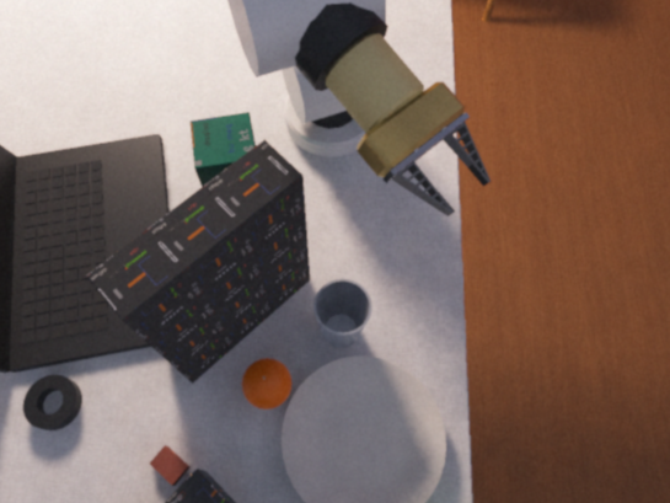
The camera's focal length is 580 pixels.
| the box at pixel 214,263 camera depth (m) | 0.54 |
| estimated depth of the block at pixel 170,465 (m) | 0.69 |
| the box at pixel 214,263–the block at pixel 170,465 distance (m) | 0.30 |
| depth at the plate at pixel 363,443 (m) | 0.72 |
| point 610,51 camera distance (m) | 2.05 |
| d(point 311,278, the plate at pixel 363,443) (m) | 0.22 |
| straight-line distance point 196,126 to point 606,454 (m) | 1.38 |
